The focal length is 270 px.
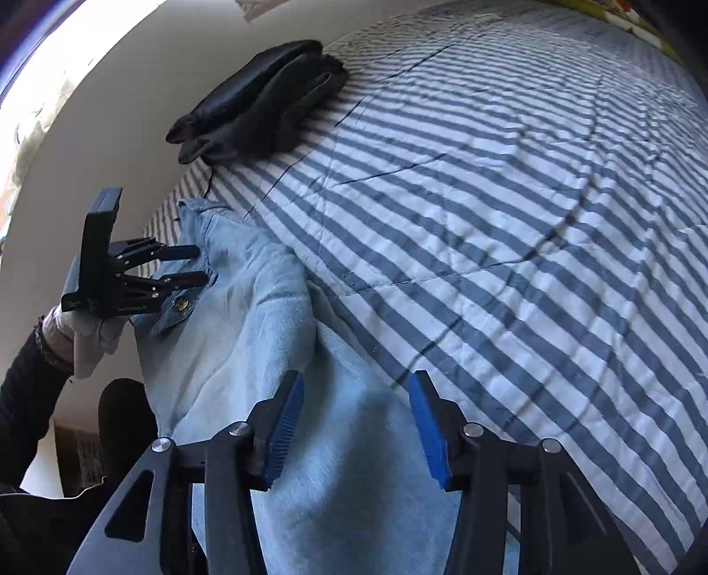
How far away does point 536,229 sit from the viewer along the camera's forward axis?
14.2 cm

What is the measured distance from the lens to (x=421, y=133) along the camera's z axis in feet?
0.702

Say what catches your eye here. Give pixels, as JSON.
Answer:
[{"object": "jeans", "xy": [248, 336]}]

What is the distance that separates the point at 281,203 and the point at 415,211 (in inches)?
5.72

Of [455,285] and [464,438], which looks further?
[455,285]

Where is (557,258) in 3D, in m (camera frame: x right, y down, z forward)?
(0.123, -0.027, 0.131)

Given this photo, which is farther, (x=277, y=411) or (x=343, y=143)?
(x=343, y=143)

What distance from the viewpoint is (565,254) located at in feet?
0.422

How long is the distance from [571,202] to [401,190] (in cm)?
13.0

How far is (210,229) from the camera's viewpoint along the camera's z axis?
250 mm

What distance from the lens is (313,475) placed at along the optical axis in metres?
0.118

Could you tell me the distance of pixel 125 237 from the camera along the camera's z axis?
51.2 cm

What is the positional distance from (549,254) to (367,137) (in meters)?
0.207

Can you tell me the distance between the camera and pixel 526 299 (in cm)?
13.4

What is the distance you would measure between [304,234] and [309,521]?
0.211m

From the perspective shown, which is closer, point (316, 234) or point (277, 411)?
point (277, 411)

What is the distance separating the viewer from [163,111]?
39.4 centimetres

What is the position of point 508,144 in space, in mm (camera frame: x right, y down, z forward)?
(125, -130, 170)
